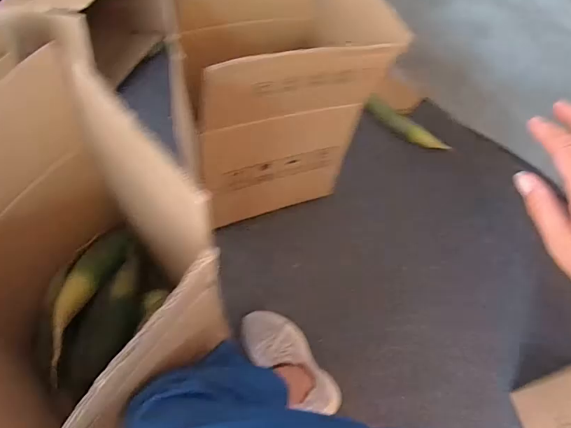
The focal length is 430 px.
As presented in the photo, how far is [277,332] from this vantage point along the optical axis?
79.6cm

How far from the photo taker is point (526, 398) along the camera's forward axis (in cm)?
75.5

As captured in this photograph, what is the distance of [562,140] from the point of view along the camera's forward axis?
229mm

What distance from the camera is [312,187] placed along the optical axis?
959 millimetres

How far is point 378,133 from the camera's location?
1.119 metres

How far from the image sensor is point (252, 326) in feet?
2.686

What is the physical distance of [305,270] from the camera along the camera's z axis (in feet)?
3.158
